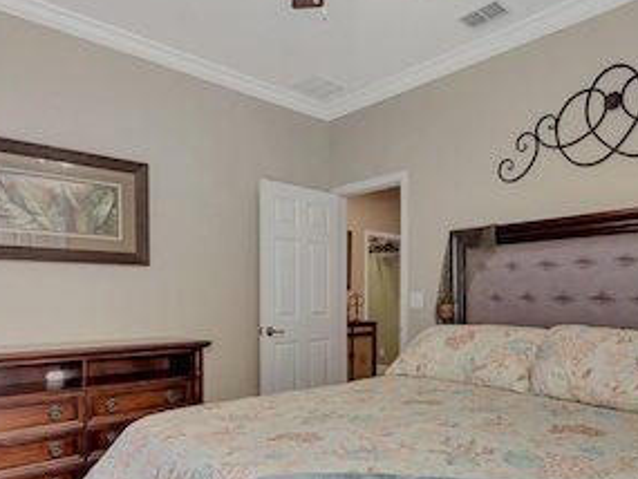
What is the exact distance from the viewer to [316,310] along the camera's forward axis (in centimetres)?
431

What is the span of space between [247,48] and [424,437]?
2991 mm

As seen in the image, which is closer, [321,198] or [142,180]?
[142,180]

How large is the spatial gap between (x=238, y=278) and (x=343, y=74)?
171 cm

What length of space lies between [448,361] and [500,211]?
3.68 feet

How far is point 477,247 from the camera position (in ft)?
10.8

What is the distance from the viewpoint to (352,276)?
21.3ft

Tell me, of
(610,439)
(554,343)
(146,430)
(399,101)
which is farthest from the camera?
(399,101)

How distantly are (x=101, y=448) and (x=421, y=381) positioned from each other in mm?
1787

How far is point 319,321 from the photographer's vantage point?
431 cm

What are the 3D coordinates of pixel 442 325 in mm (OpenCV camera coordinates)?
(791, 551, 3097)

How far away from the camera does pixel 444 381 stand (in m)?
2.58

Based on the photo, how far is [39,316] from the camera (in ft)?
10.7

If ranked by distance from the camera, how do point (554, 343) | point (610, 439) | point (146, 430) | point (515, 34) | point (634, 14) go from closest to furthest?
point (610, 439) < point (146, 430) < point (554, 343) < point (634, 14) < point (515, 34)

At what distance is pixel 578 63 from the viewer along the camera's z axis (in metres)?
2.90

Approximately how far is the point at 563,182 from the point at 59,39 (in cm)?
310

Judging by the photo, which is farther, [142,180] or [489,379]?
[142,180]

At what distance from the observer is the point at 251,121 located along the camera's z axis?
4263mm

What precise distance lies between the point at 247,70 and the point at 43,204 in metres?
1.65

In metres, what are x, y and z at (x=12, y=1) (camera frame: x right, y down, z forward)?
(-1.62, -1.27, 3.35)

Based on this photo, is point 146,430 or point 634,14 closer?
point 146,430

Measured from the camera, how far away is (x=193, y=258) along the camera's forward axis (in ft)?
12.8

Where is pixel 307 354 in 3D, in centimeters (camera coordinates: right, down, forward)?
(-5, 97, 421)
